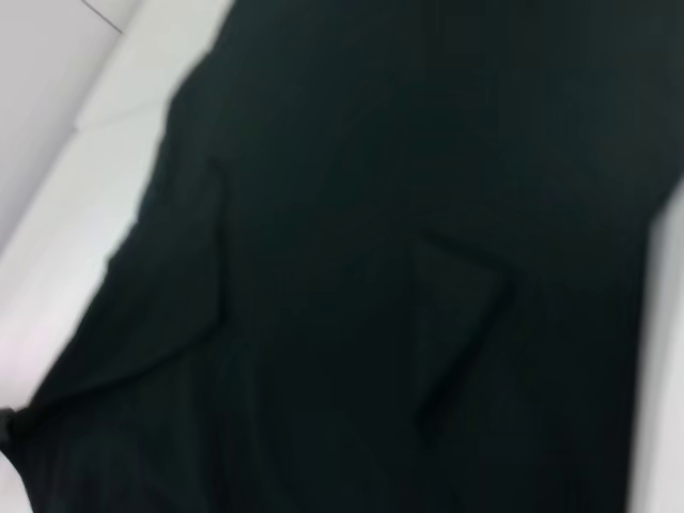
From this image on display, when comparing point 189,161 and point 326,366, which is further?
point 189,161

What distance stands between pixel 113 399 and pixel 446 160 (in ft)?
0.947

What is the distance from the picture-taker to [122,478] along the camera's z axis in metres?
0.411

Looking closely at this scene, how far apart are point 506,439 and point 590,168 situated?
130 millimetres

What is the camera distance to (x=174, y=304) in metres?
0.471

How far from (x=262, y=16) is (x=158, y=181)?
0.188 m

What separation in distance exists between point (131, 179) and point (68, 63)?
384 mm

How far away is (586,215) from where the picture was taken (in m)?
0.289

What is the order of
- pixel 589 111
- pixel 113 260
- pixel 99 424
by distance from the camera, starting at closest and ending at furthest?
1. pixel 589 111
2. pixel 99 424
3. pixel 113 260

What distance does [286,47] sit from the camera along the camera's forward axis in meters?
0.555

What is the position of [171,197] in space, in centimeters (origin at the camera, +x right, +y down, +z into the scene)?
(-15.0, -5.2, 55.2)

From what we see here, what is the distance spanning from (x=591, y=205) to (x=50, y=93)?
82.6cm

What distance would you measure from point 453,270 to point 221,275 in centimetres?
19.1

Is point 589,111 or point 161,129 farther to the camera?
point 161,129

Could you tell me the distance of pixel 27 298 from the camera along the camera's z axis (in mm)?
656

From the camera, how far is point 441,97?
1.286 ft

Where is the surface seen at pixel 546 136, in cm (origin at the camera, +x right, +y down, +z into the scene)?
(9.9, -6.1, 32.5)

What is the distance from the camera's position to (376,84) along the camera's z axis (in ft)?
1.449

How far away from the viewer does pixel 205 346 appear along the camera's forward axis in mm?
423

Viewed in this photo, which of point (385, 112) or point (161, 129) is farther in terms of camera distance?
point (161, 129)

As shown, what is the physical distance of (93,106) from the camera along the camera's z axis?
32.61 inches

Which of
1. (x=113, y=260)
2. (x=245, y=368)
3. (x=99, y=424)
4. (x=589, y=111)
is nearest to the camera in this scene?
(x=589, y=111)

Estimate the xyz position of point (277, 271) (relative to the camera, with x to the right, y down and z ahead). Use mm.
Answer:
(-45, 9, 412)
